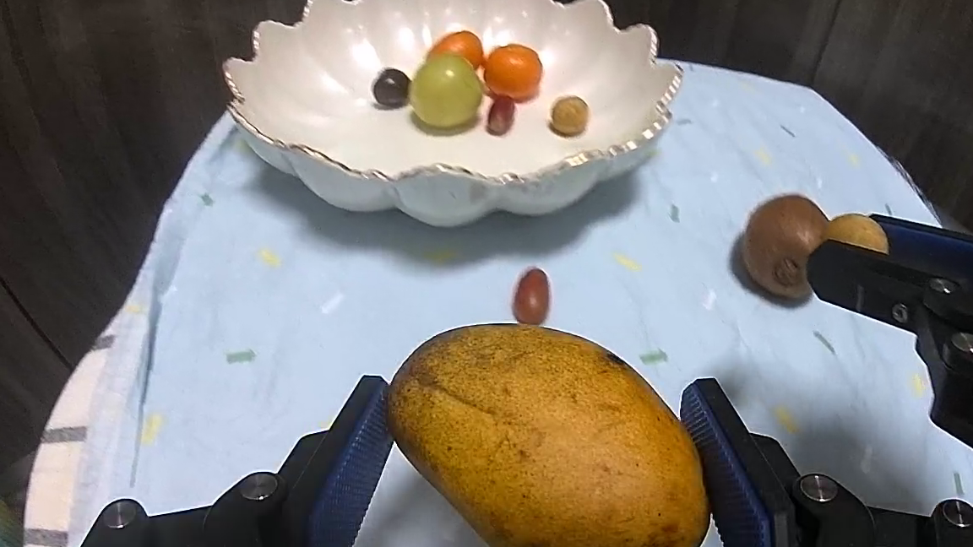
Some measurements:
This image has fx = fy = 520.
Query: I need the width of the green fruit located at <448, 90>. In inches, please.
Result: 1.8 inches
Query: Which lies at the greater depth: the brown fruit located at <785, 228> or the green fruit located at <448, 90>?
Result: the green fruit
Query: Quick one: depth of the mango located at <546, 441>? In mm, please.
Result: 89 millimetres
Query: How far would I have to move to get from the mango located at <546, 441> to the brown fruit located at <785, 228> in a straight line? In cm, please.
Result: 20.9 centimetres
